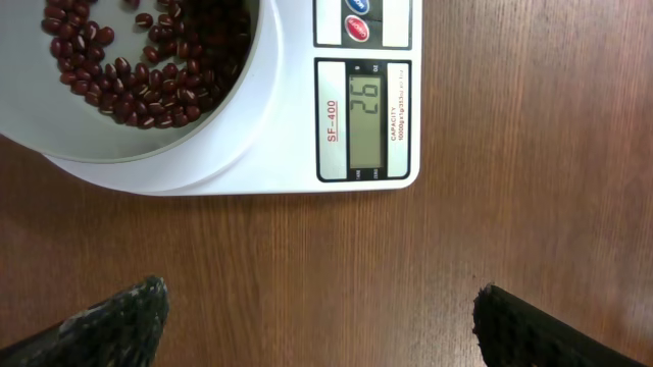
Compared with 4 cm, is the display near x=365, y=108 narrower? Format: JSON
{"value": true}
From the display near x=365, y=108 to the scale near x=311, y=132: what is the 3D move in camera-relative left/right, up/down and forward/back? (Unit: cm) No need to be exact. Count right and up and forward as positive. Format: JSON
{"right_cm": -3, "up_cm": -1, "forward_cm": 0}
